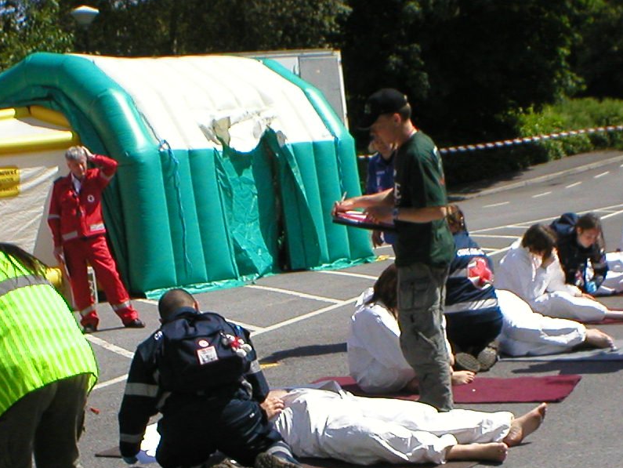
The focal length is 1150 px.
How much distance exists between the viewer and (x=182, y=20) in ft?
107

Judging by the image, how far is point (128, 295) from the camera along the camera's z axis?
14846mm

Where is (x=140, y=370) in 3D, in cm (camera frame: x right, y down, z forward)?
(-93, 75, 626)

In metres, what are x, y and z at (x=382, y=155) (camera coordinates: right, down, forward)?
(0.64, -0.70, 10.44)

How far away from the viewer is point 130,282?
49.8 feet

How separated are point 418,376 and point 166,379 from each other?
6.61 feet

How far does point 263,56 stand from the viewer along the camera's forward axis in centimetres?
1978

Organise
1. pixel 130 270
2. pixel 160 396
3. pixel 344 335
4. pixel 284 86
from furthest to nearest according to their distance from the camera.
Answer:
1. pixel 284 86
2. pixel 130 270
3. pixel 344 335
4. pixel 160 396

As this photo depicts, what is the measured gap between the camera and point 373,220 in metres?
8.59

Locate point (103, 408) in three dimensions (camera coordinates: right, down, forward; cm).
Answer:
(-162, 136, 891)

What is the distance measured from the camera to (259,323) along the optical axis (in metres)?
12.6

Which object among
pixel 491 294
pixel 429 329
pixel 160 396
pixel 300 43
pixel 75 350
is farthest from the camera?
pixel 300 43

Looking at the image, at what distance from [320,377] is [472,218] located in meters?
16.3

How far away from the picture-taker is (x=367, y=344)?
8.58 metres

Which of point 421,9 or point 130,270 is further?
point 421,9

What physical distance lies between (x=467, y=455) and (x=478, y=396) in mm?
1828

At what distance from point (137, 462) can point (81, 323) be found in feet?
19.8

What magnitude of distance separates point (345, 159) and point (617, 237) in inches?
200

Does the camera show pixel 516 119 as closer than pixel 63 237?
No

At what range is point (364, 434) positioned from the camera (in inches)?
265

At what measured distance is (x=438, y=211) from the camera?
24.6 feet

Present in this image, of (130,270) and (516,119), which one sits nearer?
(130,270)

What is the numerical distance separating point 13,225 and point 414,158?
8858 mm
